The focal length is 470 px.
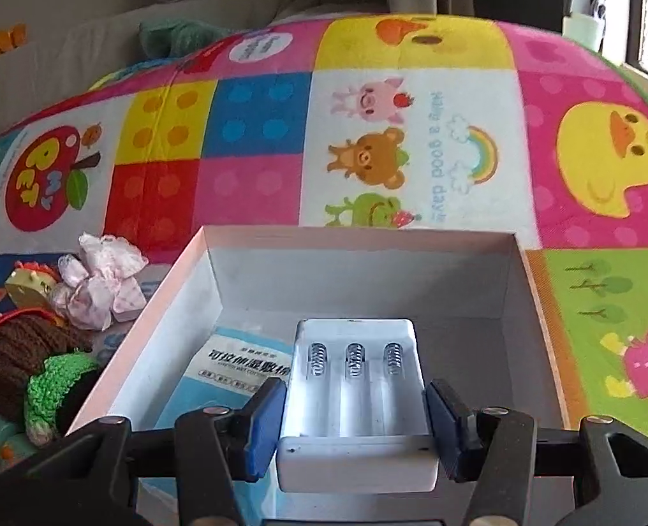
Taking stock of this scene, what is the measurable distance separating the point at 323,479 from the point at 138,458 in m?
0.051

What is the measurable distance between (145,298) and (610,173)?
16.16 inches

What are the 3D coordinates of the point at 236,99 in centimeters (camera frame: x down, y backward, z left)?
(-16.3, -44.8, 8.8)

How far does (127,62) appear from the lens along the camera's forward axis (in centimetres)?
106.3

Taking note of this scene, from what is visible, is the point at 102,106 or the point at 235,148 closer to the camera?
the point at 235,148

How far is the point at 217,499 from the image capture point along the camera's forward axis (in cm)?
6.2

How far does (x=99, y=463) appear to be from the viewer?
2.78 inches

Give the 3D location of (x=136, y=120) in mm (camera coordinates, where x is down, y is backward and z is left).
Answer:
(-151, -461, 200)

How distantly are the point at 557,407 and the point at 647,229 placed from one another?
27.4 cm

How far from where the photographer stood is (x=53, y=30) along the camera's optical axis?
1.236m

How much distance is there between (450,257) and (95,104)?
45.0cm

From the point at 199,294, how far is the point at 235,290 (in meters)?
0.030

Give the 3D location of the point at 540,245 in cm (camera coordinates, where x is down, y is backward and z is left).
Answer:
(-1.5, -35.2, -17.3)

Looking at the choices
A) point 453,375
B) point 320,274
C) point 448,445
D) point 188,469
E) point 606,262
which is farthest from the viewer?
point 606,262

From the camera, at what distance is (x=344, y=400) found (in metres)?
0.130

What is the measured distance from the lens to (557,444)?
0.278 ft

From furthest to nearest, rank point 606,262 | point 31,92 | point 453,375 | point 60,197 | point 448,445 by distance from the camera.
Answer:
point 31,92 → point 60,197 → point 606,262 → point 453,375 → point 448,445

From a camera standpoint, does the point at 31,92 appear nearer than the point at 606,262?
No

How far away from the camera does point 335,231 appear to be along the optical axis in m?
0.280

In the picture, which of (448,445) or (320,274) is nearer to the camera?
(448,445)

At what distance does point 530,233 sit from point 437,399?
29.0 cm

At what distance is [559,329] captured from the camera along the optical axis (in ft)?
0.932

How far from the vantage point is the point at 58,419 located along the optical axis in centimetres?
21.3
